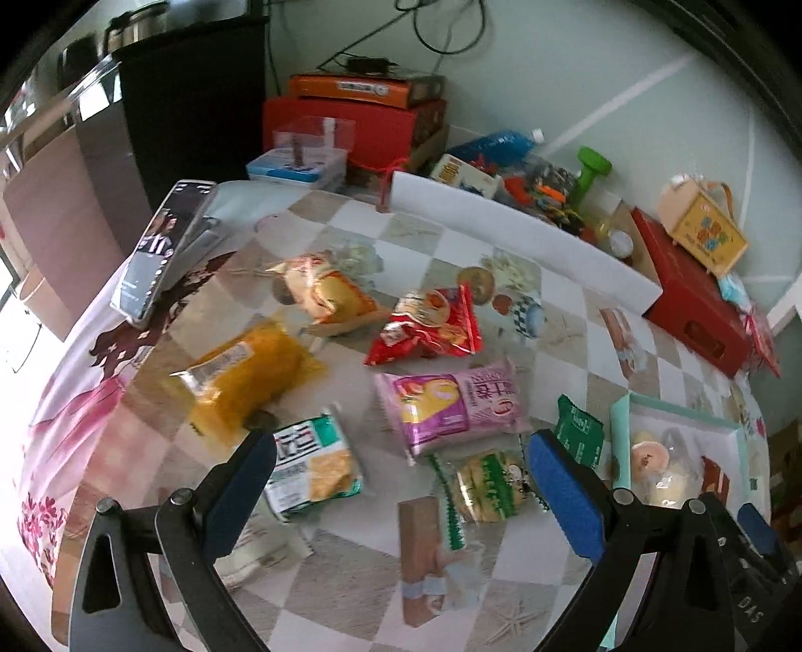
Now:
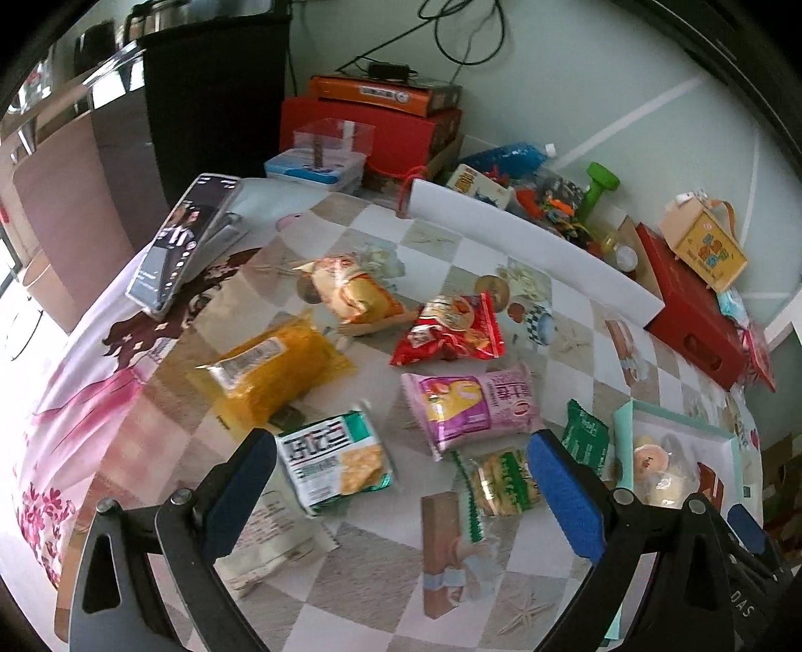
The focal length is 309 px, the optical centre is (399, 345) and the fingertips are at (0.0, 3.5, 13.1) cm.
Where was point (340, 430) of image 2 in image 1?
[309, 435]
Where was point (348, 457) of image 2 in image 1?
[317, 463]
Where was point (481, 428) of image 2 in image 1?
[459, 429]
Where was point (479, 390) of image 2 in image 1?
[456, 390]
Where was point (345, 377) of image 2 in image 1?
[318, 379]
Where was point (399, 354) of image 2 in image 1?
[374, 354]
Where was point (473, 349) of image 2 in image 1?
[449, 346]
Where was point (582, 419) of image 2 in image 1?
[573, 416]
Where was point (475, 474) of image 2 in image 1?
[454, 478]
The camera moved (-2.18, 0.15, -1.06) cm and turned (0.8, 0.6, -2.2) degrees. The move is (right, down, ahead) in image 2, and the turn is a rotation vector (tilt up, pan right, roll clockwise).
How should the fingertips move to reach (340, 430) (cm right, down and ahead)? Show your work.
Match in image 1: (309, 435)
Lens distortion: too large to triangulate
Depth ≈ 18.5 cm
Right of the camera ≈ -3.7 cm
Down from the camera ≈ 5.3 cm
From the fingertips = (right, down, depth) - fingertips = (-3.7, 5.3, 18.5) - (0.0, 3.5, 13.1) = (-3.7, 1.8, 5.4) cm
Would the fingertips close on that exact spot? no
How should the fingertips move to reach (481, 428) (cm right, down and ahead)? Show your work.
Match in image 1: (459, 429)
Lens distortion: too large to triangulate
Depth ≈ 19.7 cm
Right of the camera ≈ 5.5 cm
Down from the camera ≈ 5.5 cm
From the fingertips = (right, down, depth) - fingertips = (5.5, 5.5, 19.7) - (0.0, 3.5, 13.1) = (5.5, 2.0, 6.6) cm
Would the fingertips close on that exact spot? no
